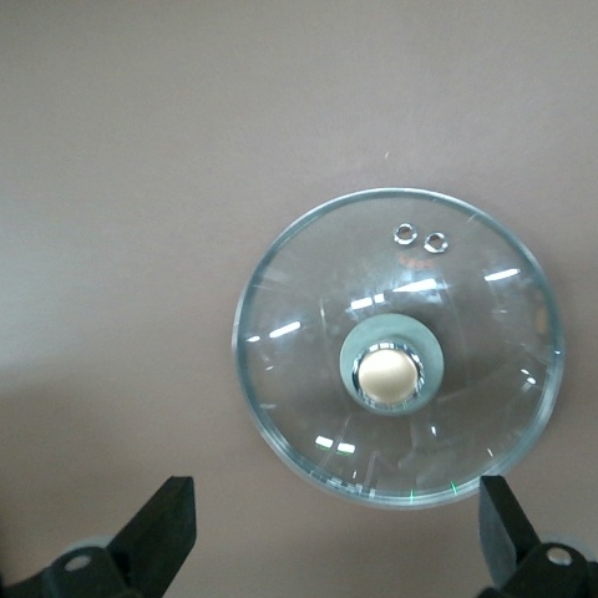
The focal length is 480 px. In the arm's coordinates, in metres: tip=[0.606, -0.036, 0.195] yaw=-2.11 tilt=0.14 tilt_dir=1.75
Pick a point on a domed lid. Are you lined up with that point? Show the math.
Domed lid: pixel (396, 336)
Going straight down, the gripper lands at: (378, 356)
Offset right in the image ~ 0.010 m
Offset up in the image ~ 0.010 m
Image right, in the arm's axes = (cos(yaw), sin(yaw)) = (cos(-2.11), sin(-2.11)) = (-0.513, -0.858)
Image up, in the arm's axes = (-sin(yaw), cos(yaw)) = (0.858, -0.513)
Move = offset right * image right + offset up * image up = 0.010 * (-0.513, -0.858) + 0.010 * (0.858, -0.513) = (0.003, -0.014) m
Goal = tip + move = (0.606, -0.036) + (0.003, -0.014) = (0.609, -0.050) m
Length of the move = sqrt(0.003**2 + (-0.014)**2) = 0.014 m
Lined up (within 0.02 m)? 0.014 < 0.02, so yes
